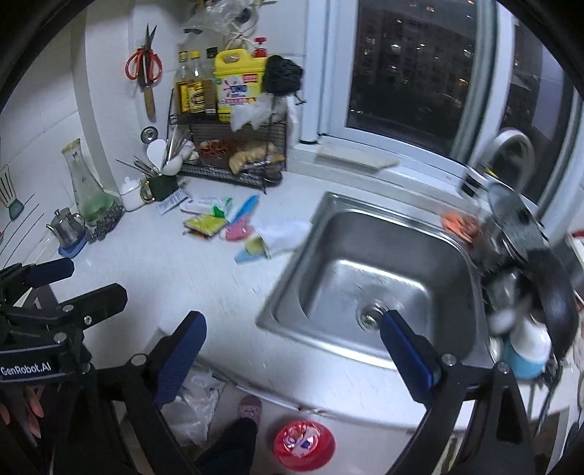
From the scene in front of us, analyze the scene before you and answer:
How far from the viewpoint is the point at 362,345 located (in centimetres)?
30.9

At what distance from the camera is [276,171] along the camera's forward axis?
554 millimetres

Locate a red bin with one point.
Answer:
[305, 444]

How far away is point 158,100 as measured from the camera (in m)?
0.471

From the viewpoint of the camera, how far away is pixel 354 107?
1.800 ft

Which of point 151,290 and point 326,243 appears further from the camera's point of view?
point 326,243

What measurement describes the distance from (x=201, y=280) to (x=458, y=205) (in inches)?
26.75

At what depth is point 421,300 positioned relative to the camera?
566mm

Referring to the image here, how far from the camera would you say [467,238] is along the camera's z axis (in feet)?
1.511

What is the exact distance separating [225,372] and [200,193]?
0.441 m

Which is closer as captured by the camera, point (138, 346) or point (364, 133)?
point (138, 346)

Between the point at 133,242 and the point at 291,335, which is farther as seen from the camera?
the point at 133,242

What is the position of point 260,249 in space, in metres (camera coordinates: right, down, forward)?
(-0.059, 0.001, 0.402)

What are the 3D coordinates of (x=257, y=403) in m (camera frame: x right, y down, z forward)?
(-0.164, 0.698, 0.814)

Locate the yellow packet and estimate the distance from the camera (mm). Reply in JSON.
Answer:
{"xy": [203, 224], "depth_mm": 447}

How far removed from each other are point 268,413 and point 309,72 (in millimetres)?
1270

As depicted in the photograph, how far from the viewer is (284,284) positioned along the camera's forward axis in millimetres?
373

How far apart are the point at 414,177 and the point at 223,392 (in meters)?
1.139

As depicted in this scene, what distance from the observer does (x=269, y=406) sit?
813mm
